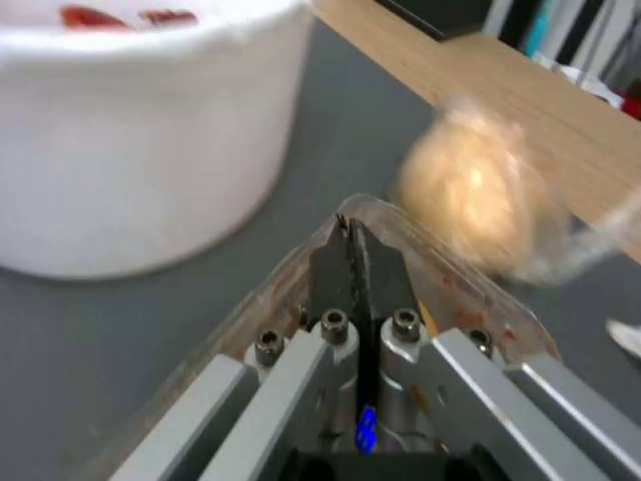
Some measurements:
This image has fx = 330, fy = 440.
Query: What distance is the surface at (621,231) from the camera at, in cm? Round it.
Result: Somewhere near 25 centimetres.
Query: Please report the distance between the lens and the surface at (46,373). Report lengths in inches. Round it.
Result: Maybe 5 inches.
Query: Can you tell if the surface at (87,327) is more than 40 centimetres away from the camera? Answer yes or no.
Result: no
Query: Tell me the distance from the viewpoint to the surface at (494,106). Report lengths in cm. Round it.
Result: Estimated at 34 centimetres.
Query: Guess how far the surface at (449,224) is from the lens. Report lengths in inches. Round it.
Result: It's about 7 inches away.
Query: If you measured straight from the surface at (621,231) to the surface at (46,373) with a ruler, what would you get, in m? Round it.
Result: The distance is about 0.36 metres.
